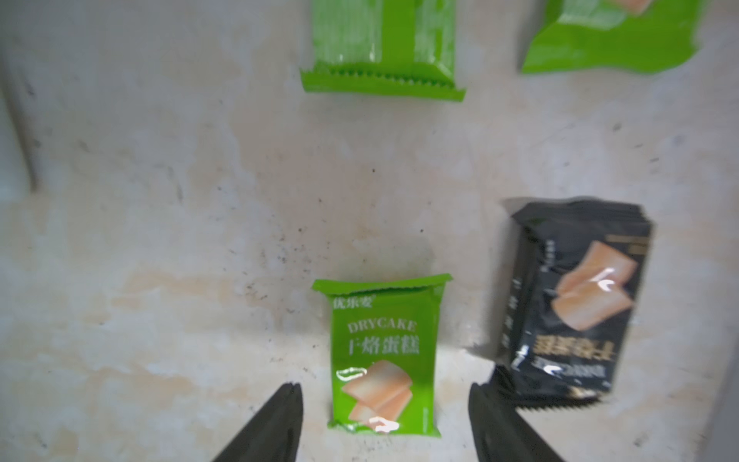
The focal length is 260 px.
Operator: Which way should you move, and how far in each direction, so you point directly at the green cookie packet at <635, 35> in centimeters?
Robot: About 8.1 cm to the right and 10.4 cm up.
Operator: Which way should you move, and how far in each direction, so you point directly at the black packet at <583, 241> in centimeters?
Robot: About 7.6 cm to the right and 4.4 cm up.
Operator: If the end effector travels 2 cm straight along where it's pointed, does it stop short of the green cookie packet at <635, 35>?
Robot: Yes
